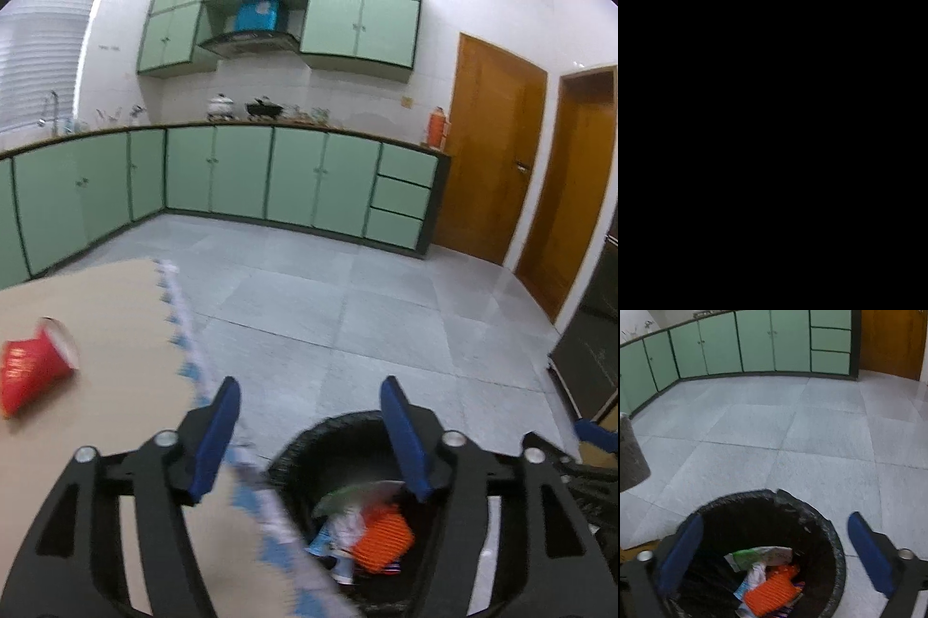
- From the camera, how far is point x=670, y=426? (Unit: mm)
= 1357
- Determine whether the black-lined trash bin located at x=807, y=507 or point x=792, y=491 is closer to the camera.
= black-lined trash bin located at x=807, y=507
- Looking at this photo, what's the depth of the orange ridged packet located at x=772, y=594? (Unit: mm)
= 364
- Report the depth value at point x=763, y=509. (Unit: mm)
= 418
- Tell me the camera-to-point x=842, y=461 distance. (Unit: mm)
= 914
